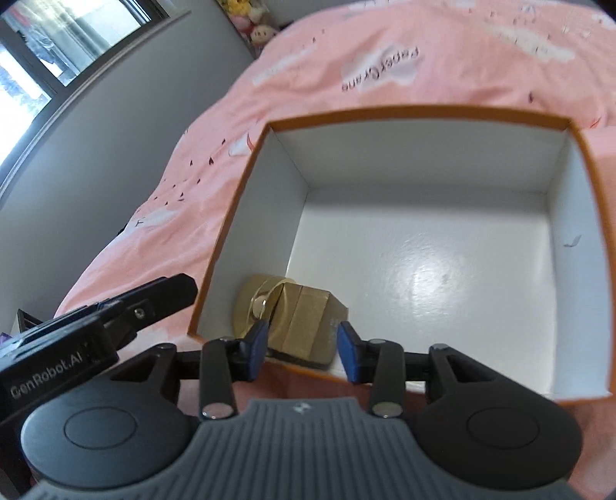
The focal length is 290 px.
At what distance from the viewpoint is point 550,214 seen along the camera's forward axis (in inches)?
8.40

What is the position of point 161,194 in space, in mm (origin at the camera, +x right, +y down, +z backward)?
(-290, -133, -524)

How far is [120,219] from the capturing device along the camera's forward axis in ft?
3.938

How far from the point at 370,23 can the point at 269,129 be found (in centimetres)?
43.5

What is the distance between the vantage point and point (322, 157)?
0.947 ft

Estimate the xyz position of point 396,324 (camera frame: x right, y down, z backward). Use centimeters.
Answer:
(8.4, 5.9, -24.9)

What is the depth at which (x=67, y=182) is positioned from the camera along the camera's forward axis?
3.024 feet

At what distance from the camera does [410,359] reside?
8.7 cm

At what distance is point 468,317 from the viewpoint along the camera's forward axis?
0.734ft

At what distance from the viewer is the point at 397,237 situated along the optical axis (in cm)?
28.2

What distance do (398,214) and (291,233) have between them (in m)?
0.119

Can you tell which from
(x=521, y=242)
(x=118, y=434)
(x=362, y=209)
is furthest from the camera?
(x=362, y=209)

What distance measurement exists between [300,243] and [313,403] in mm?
269

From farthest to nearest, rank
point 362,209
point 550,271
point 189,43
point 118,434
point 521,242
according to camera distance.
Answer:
point 189,43 > point 362,209 > point 521,242 > point 550,271 > point 118,434

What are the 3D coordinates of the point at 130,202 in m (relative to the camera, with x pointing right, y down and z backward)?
(-0.865, -0.284, -1.234)

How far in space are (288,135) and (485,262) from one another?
0.227 meters

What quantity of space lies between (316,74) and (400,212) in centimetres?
38.1

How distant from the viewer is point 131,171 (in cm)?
120.2

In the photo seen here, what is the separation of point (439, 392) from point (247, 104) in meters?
0.617

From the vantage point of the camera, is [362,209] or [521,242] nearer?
[521,242]

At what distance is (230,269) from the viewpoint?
232mm

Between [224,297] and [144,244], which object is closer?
[224,297]

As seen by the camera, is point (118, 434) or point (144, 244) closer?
point (118, 434)
